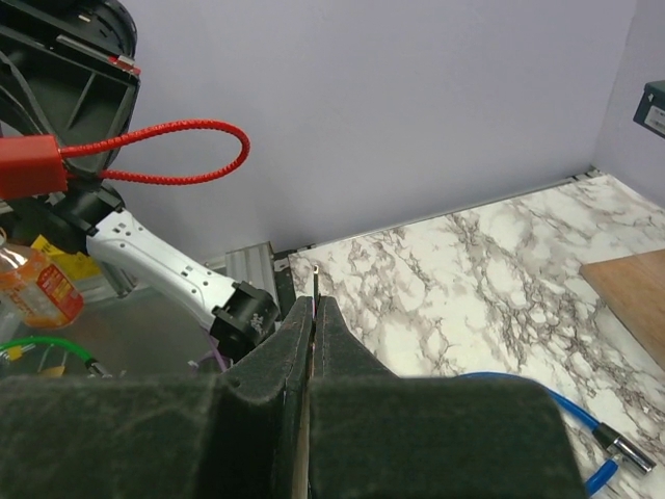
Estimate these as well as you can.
Prompt: Which is nearer in depth, the spot at pixel (491, 140) or the spot at pixel (337, 317)?
Response: The spot at pixel (337, 317).

Prompt: Of the spot at pixel (4, 321) and the spot at pixel (641, 290), which sits deeper in the scene?
Response: The spot at pixel (4, 321).

Prompt: Need the farther of the spot at pixel (136, 90) and the spot at pixel (133, 129) from the camera.
Response: The spot at pixel (133, 129).

